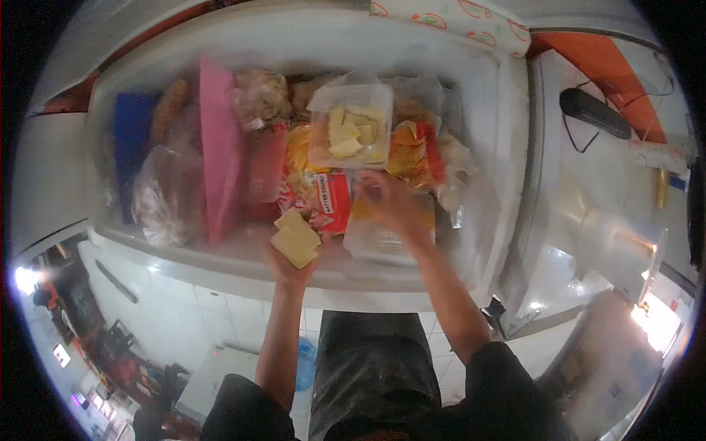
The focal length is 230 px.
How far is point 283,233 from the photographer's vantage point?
1.283 ft

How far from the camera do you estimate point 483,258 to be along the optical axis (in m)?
0.454

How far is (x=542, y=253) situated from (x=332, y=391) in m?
0.583

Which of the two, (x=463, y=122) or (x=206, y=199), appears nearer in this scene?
(x=206, y=199)

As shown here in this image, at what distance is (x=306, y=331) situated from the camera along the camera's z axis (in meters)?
1.417

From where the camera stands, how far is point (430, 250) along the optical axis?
34.5 centimetres

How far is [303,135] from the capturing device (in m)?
0.519

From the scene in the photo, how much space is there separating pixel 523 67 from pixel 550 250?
42.7cm

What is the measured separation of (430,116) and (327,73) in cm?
33.9

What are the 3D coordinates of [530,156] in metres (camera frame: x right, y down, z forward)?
(0.388, -0.133, 0.393)

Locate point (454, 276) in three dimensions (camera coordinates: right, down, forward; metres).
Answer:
(0.154, 0.100, 0.336)

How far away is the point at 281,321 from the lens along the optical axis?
1.144 feet

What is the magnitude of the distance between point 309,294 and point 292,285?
0.388ft

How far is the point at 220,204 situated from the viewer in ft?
1.612

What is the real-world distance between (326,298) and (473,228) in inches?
14.68

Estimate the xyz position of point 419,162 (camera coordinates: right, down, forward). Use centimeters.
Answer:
(13.9, -12.1, 49.5)

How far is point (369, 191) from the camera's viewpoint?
375mm

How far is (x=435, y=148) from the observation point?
48.1cm

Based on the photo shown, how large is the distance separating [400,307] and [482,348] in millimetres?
210
